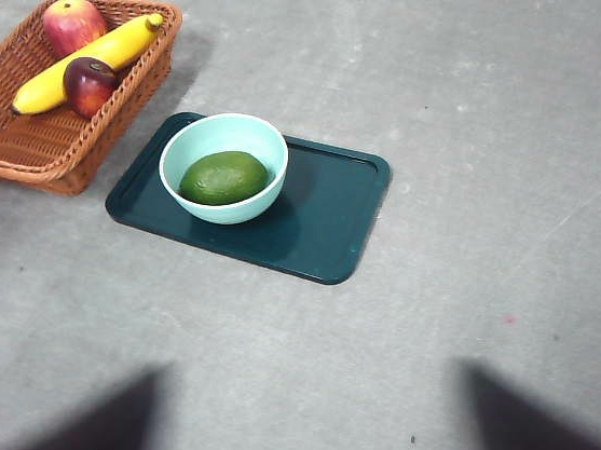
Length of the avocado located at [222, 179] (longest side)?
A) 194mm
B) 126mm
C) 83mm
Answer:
C) 83mm
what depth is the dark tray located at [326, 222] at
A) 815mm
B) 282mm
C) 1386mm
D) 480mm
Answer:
D) 480mm
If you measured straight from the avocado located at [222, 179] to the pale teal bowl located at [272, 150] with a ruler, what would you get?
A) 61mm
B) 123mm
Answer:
A) 61mm
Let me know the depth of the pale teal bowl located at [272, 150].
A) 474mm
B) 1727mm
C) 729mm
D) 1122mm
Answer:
A) 474mm
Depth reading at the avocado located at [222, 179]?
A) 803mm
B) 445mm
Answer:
B) 445mm
